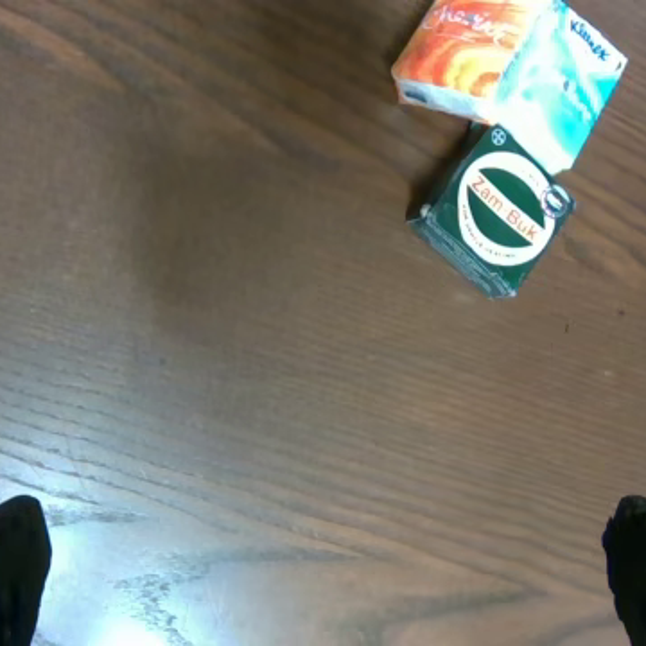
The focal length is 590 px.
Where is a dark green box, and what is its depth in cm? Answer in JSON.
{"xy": [494, 212], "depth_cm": 28.5}
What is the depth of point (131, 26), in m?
0.262
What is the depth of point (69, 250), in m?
0.256
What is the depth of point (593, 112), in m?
0.297
